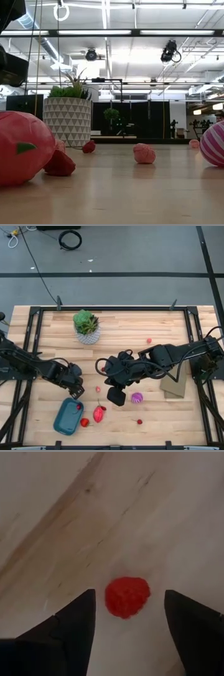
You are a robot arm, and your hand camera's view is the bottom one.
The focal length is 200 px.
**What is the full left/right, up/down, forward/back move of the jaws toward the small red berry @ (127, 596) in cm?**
left by 0.2 centimetres, up by 0.1 centimetres, forward by 0.3 centimetres

